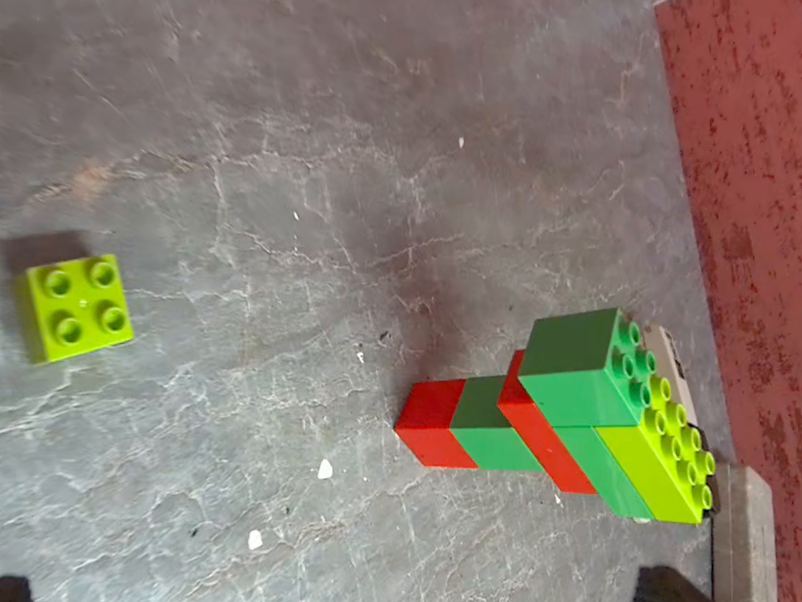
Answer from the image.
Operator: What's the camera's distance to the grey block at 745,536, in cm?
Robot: Its depth is about 58 centimeters.
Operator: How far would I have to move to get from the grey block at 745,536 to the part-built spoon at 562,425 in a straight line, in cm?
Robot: approx 46 centimeters
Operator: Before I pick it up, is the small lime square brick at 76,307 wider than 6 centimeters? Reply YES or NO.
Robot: NO
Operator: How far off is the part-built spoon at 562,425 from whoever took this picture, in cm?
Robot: Somewhere near 27 centimeters.
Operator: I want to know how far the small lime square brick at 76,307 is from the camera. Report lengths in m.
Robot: That's 0.22 meters.
